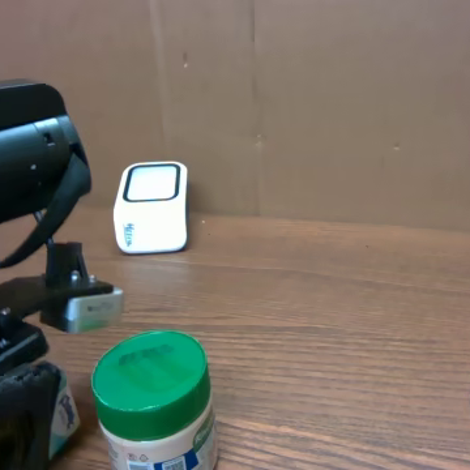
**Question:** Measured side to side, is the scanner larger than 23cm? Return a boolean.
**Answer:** False

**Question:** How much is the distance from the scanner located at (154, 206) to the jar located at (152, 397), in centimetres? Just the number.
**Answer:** 34.3

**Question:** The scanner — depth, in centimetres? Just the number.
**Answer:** 53.6

